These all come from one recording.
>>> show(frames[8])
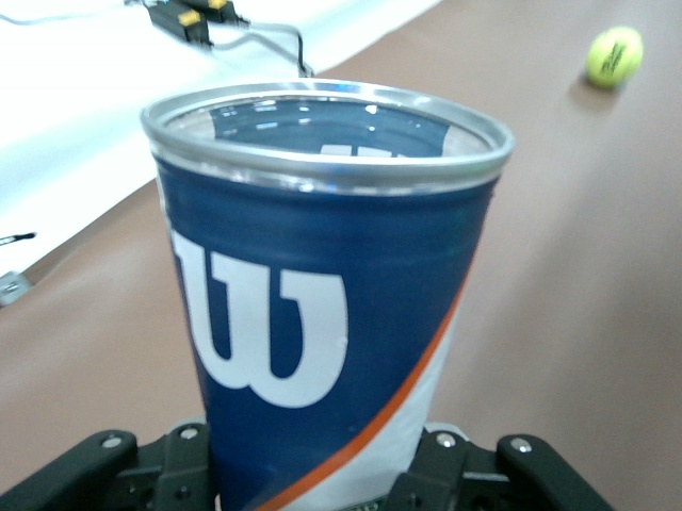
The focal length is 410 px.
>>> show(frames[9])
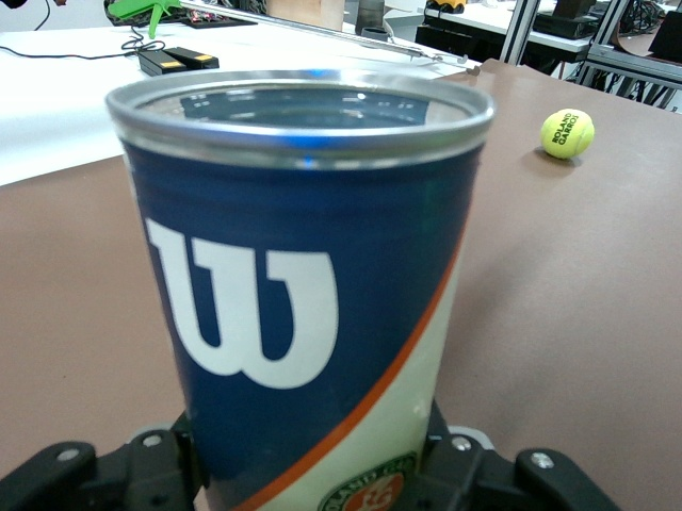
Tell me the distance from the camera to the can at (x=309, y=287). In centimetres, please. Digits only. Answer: 7.5
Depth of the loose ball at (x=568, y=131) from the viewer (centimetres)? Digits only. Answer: 57.2
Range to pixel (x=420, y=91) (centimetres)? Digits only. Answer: 11.0
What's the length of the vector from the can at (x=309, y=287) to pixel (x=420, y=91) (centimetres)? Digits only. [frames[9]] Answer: 6.7
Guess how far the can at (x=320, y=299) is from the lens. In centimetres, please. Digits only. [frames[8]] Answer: 7.5
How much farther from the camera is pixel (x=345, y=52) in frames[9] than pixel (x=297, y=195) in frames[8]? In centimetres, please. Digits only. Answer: 90.6
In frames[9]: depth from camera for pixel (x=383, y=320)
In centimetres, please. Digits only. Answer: 8.1
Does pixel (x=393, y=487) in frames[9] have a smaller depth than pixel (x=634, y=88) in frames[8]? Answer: Yes
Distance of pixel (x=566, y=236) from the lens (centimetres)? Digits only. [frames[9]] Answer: 43.6
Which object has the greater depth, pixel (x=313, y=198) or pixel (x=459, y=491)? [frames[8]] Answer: pixel (x=459, y=491)
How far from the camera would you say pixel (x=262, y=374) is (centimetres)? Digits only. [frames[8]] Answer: 8.4
